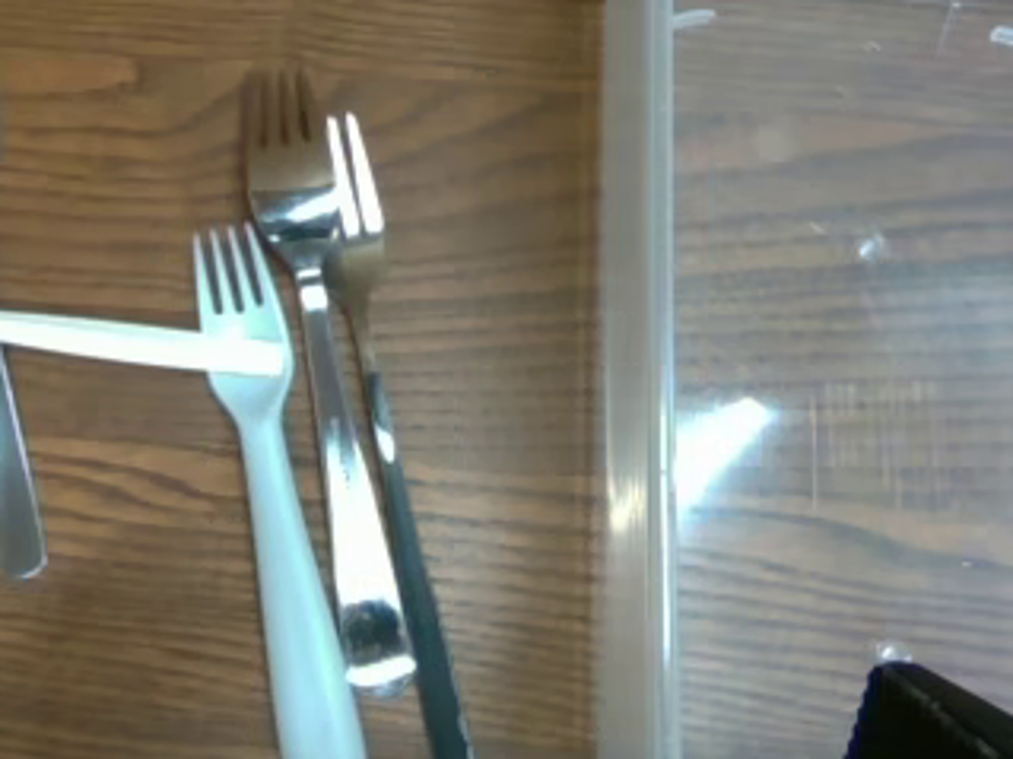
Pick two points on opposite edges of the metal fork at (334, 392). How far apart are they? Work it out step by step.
Physical size ≈ 18.7 cm
Edge pixels: (269, 77), (396, 690)
Apparent size = sqrt((396 - 269)^2 + (690 - 77)^2) = 626 px
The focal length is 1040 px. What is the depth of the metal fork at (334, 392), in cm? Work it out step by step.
Depth = focal length * physical size / apparent size = 1040 * 18.7 / 626 = 31.1 cm
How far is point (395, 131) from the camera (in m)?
0.323
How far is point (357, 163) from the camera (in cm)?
31.8
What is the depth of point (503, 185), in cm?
31.9
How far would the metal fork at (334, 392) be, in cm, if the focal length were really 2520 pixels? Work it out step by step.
Depth = focal length * physical size / apparent size = 2520 * 18.7 / 626 = 75.3 cm
